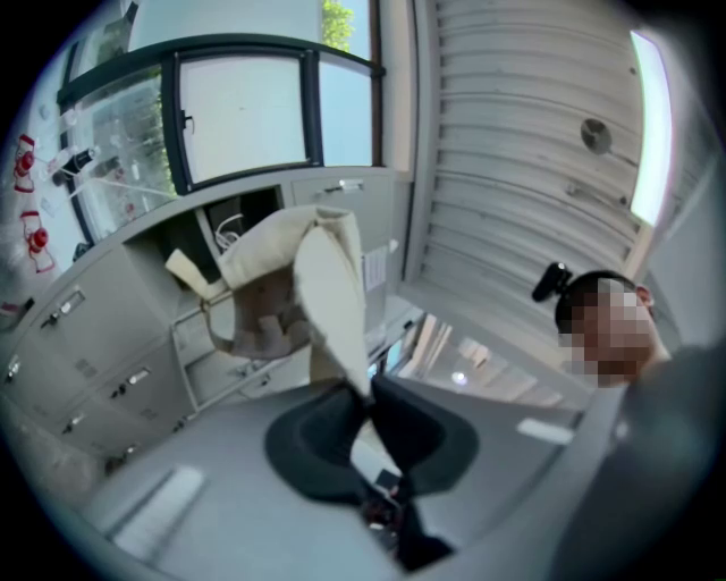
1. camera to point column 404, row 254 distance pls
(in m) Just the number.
1.88
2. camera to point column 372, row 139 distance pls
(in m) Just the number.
1.22
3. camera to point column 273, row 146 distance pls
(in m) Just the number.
0.78
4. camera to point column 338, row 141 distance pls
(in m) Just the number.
1.06
